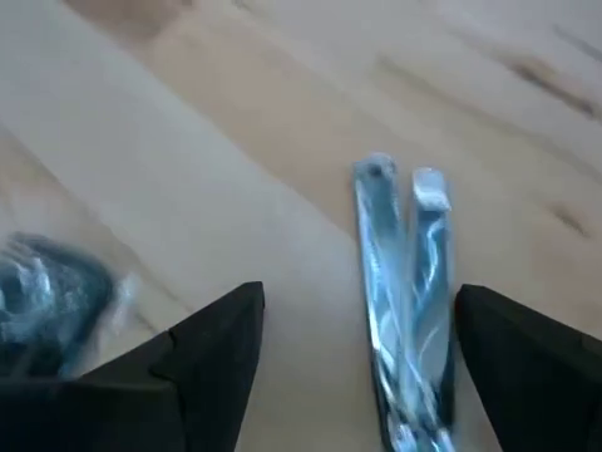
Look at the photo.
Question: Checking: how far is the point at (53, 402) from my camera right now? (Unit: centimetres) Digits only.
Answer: 3.6

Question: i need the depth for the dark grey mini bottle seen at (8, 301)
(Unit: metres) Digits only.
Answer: 0.105

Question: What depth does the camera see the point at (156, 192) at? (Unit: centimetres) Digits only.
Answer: 11.5

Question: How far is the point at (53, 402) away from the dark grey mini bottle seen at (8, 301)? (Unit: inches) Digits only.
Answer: 3.4

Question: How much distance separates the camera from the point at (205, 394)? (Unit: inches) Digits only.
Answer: 2.7

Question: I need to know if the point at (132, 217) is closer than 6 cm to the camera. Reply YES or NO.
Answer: NO

